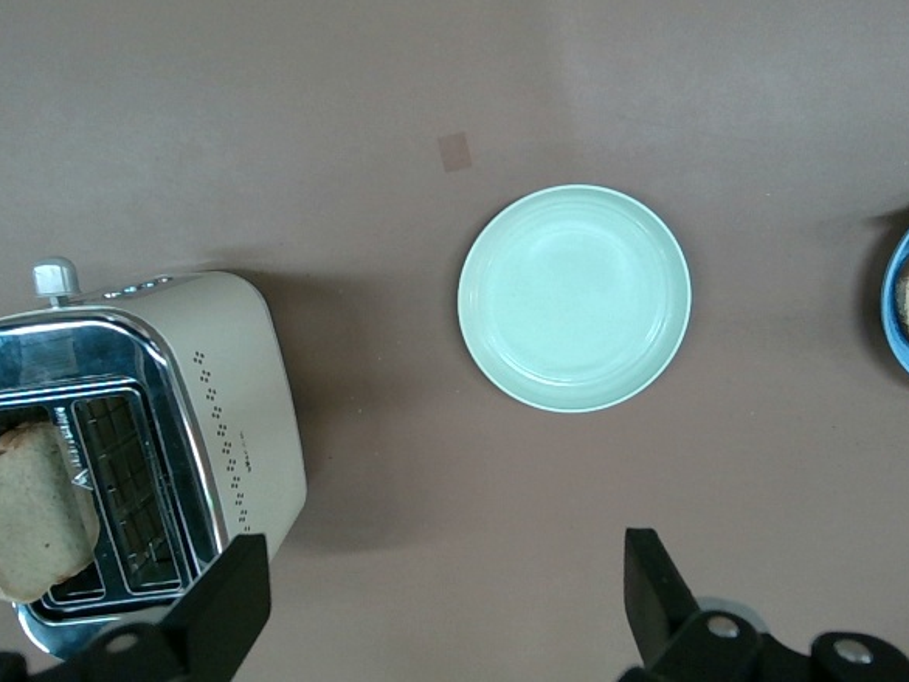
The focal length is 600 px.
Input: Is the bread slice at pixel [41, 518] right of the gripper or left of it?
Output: Easy: left.
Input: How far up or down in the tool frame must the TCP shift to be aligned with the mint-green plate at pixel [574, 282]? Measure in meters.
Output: Move the gripper 0.060m up.
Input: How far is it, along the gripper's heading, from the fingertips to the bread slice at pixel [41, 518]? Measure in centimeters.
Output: Around 20.5cm to go.
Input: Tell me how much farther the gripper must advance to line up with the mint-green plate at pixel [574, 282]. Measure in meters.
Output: Around 0.369m to go.
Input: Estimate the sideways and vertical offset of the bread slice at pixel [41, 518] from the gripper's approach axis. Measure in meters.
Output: Go 0.273m to the left and 0.083m down.
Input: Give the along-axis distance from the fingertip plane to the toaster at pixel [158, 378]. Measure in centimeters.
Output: 20.1cm ahead.
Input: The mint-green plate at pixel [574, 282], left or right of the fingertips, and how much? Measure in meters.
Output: 0.085m to the right or so.
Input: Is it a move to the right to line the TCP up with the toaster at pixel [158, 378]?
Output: nope
